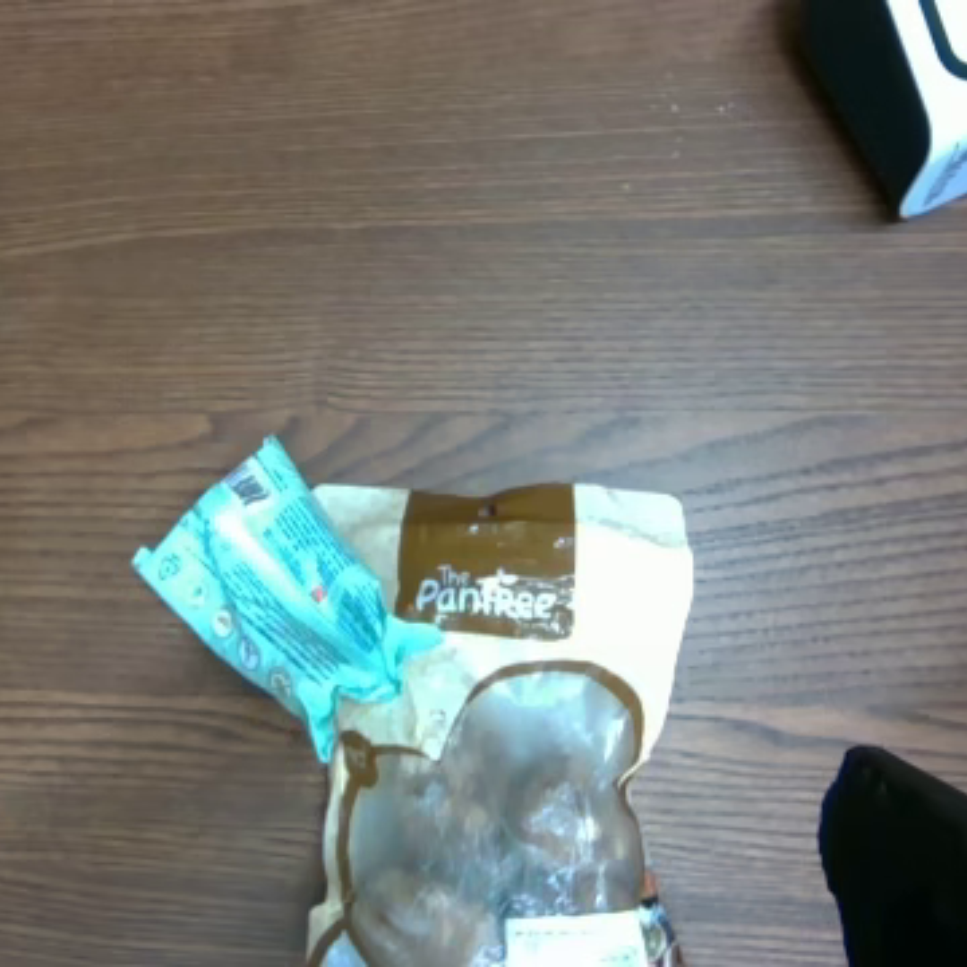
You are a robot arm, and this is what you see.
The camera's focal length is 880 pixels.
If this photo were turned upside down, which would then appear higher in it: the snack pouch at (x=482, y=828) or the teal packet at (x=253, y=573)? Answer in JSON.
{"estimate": "the snack pouch"}
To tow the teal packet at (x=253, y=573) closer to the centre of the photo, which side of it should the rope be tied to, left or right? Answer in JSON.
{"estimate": "right"}
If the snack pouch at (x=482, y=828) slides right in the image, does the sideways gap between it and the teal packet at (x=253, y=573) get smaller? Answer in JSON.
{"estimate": "no"}
